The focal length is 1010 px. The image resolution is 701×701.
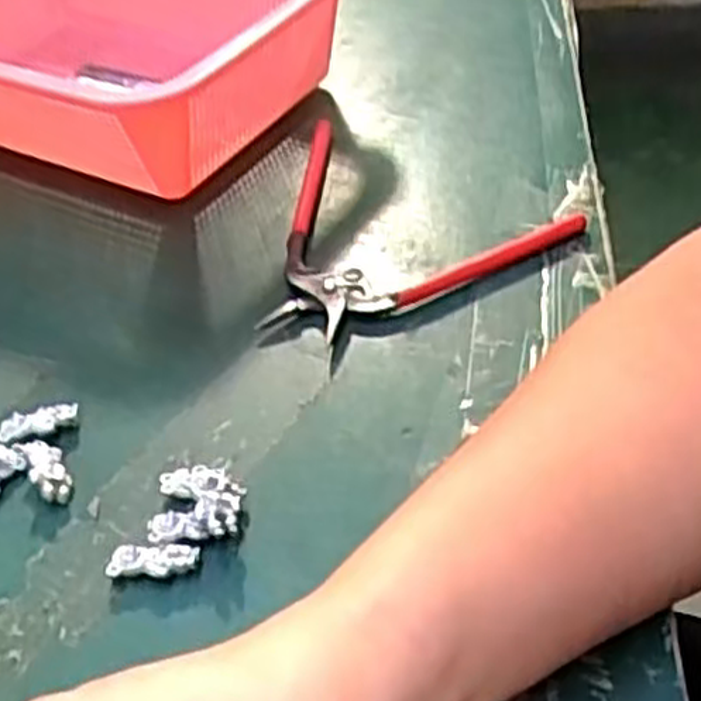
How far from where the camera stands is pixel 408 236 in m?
0.466

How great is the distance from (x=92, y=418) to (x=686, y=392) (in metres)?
0.227

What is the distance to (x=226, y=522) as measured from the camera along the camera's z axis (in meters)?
0.340

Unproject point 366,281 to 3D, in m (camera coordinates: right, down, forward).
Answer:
(0.007, -0.030, 0.446)

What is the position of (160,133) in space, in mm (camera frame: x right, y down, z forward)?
(-84, -95, 456)

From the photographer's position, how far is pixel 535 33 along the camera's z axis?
603mm

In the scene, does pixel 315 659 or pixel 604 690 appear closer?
pixel 315 659

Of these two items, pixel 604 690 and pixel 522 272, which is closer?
pixel 604 690

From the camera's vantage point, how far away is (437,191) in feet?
1.605

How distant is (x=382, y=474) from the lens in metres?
0.368

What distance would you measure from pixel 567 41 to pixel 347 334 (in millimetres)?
274

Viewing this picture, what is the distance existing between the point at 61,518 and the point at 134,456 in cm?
3.5

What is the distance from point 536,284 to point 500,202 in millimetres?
60

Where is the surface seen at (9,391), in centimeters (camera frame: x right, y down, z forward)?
(-13.8, 1.7, 41.7)

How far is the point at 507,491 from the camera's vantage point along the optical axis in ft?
0.881

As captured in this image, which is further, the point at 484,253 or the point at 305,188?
the point at 305,188

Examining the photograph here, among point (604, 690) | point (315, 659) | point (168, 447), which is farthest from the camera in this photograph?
point (168, 447)

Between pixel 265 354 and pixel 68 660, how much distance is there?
0.147 meters

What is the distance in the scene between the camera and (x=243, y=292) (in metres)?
0.443

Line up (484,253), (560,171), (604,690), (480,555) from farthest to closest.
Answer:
(560,171) > (484,253) > (604,690) > (480,555)

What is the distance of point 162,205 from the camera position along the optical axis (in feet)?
1.636

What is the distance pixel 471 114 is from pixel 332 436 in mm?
238

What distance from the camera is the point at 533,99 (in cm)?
54.9
